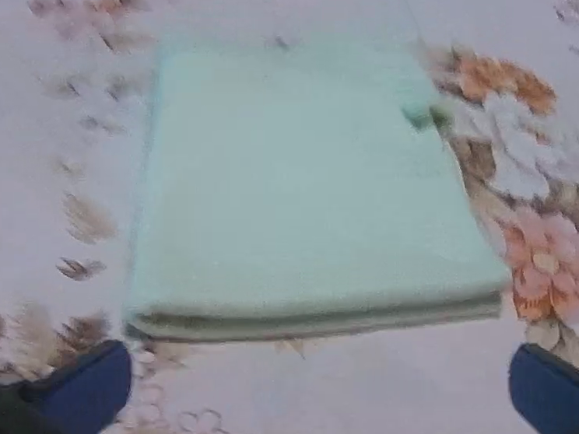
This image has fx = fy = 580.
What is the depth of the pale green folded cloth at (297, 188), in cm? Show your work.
Real size: about 17.9 cm
Endpoints: (137, 195), (462, 181)
Size in pixels = sqrt((462 - 137)^2 + (195 - 181)^2) = 325 px
Distance = focal length * real size / size in pixels = 580 * 17.9 / 325 = 31.9 cm
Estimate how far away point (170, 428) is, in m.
0.22
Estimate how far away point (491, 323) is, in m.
0.28
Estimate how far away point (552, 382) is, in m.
0.12
